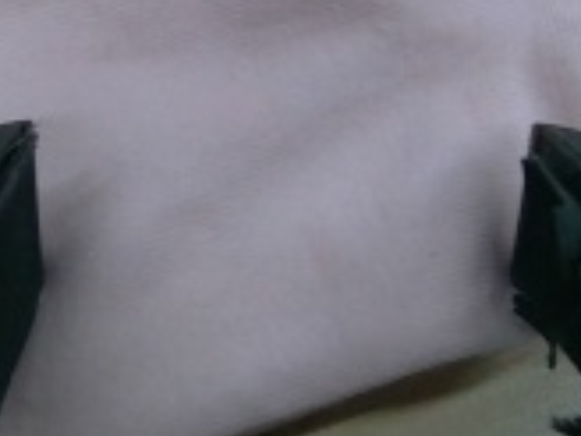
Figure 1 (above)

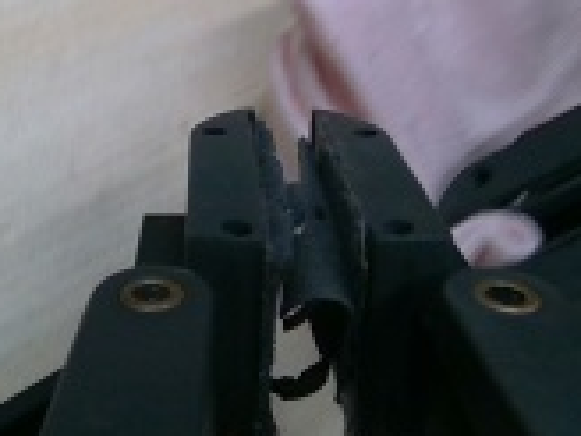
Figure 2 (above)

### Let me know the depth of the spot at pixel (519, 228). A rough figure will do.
11 cm.

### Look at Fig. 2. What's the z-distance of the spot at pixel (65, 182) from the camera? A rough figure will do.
13 cm.

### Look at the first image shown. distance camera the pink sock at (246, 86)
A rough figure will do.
11 cm.

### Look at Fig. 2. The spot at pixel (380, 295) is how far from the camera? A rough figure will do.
7 cm.

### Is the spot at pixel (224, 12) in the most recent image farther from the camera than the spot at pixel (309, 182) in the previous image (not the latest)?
Yes.

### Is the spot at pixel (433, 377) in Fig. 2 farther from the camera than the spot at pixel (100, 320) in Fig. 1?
No.

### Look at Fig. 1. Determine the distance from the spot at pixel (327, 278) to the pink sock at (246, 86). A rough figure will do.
3 cm.

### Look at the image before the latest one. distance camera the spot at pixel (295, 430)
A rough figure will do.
11 cm.

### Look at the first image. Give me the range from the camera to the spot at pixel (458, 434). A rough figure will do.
11 cm.

